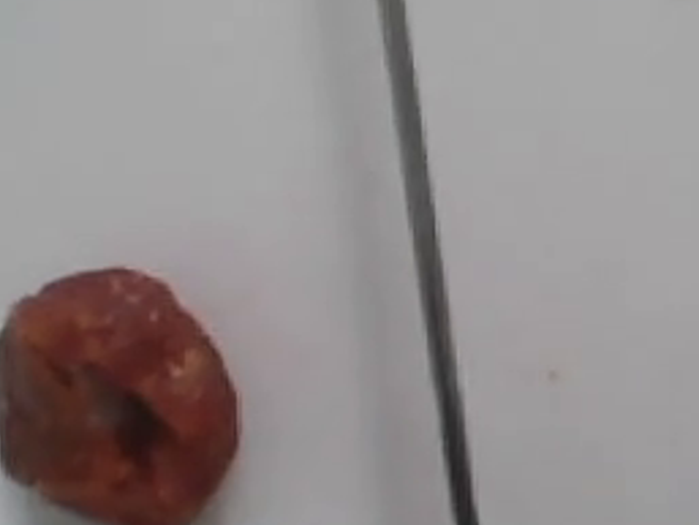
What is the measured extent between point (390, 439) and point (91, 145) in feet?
0.14

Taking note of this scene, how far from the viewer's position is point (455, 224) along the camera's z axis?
131 millimetres

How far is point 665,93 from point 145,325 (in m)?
0.05

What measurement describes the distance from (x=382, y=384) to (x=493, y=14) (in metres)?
0.04

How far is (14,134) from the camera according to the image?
5.51 inches

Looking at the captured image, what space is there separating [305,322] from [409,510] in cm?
2.2

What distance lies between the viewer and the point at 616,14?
0.404ft

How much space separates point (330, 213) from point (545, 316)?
24mm

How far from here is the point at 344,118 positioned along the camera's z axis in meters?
0.13

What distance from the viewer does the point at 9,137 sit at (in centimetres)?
14.0

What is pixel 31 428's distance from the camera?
0.418ft

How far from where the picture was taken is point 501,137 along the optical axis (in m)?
0.13

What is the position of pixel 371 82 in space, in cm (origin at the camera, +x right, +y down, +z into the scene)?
(0.2, -1.7, 13.0)

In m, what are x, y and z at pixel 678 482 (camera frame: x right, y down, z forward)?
(0.033, 0.022, 0.130)

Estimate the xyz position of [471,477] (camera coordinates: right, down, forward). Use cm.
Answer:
(1.2, 2.2, 13.5)

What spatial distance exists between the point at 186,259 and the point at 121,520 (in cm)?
2.7

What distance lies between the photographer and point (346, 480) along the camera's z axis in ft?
0.45

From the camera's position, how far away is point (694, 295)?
12.6 cm
